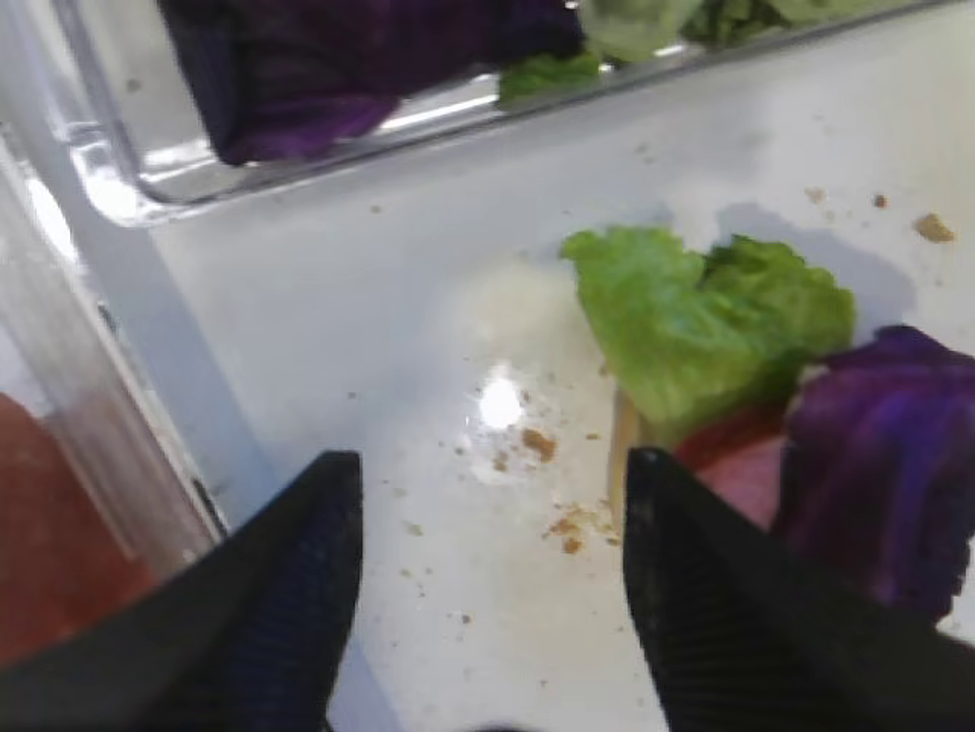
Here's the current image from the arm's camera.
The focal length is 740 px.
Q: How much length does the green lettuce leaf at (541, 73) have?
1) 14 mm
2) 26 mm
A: 2)
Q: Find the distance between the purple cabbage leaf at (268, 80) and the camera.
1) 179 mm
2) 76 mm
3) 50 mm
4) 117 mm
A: 1)
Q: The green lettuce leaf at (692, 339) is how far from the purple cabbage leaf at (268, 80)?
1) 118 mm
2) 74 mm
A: 1)
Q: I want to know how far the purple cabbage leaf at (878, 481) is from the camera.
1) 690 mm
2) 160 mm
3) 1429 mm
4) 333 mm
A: 2)
